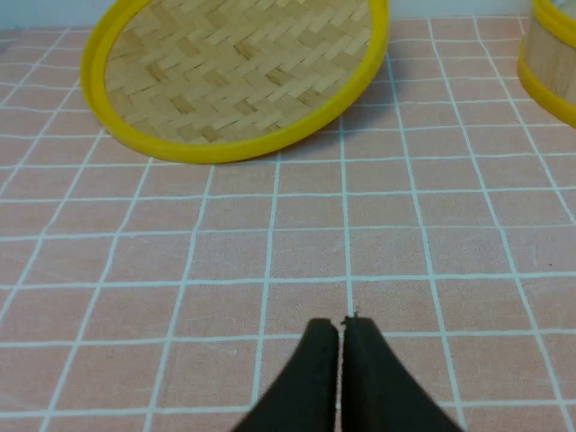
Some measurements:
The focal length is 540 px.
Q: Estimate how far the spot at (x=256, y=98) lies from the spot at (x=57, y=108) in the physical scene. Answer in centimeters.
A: 17.3
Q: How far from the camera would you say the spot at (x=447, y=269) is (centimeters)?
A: 30.9
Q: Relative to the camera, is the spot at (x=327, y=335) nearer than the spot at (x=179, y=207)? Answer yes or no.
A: yes
